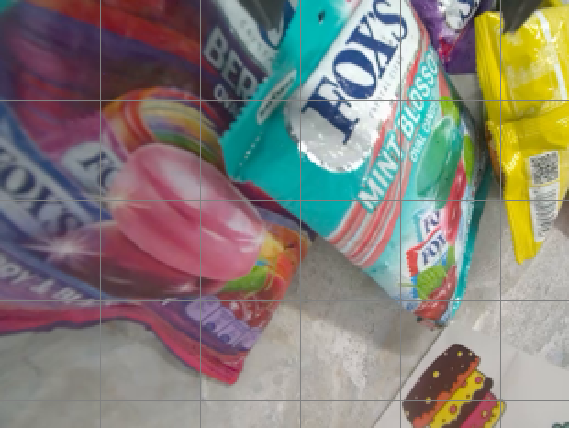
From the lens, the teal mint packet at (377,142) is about 0.134 m away.
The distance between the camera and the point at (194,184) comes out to 0.118 m.
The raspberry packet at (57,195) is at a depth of 0.103 m.
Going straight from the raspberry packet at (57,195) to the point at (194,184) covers 0.031 m.
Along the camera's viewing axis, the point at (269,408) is 0.181 m out.
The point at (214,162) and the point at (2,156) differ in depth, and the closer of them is the point at (2,156).
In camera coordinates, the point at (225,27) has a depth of 0.119 m.
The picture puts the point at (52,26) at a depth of 0.099 m.
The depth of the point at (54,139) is 0.100 m.
